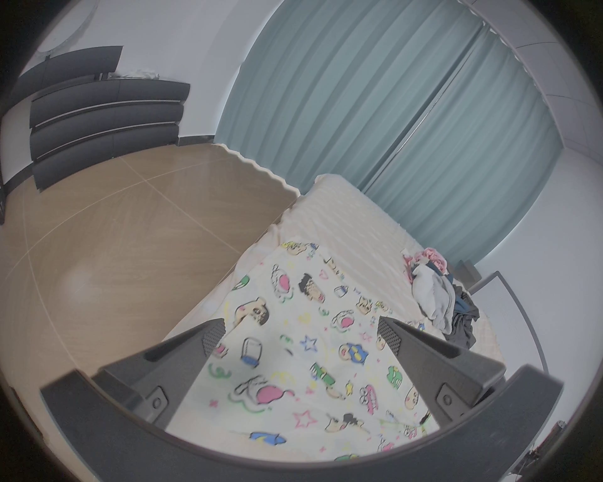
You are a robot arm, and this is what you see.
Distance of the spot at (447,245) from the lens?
1.42 metres
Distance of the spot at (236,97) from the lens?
1.21 metres
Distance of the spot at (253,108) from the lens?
1.27 metres
